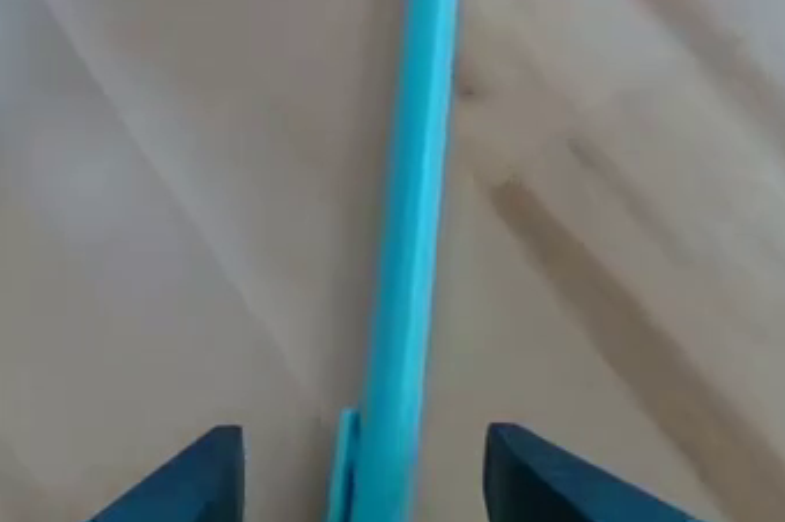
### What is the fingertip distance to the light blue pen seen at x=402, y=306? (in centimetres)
~2.5 cm

